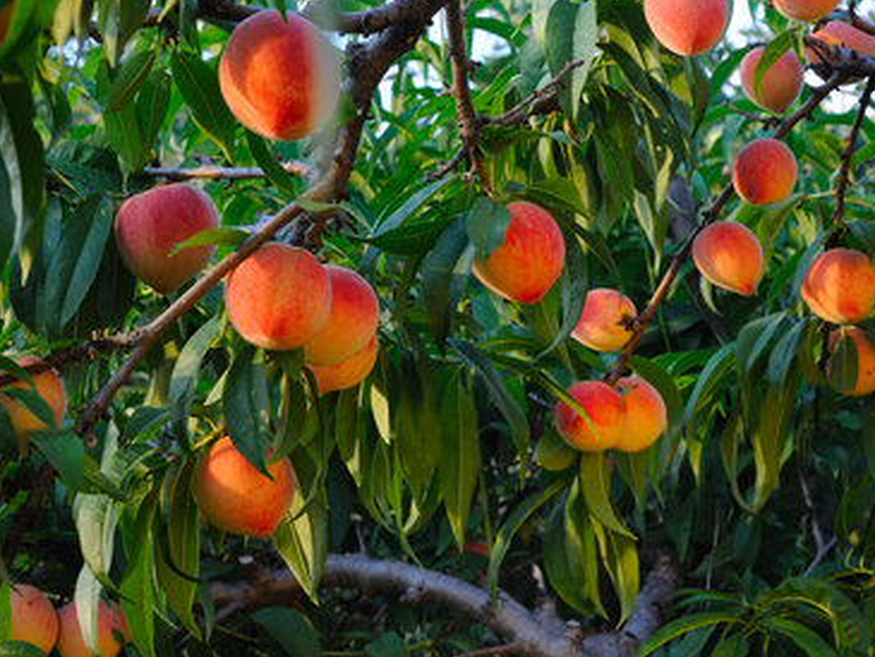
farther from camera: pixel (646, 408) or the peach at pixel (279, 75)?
Pixel (646, 408).
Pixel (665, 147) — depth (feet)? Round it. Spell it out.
Five feet.
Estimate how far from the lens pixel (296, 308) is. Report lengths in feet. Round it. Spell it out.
Four feet.
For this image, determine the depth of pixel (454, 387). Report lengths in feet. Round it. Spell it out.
Four feet.
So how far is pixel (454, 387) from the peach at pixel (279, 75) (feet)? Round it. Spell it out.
One foot.
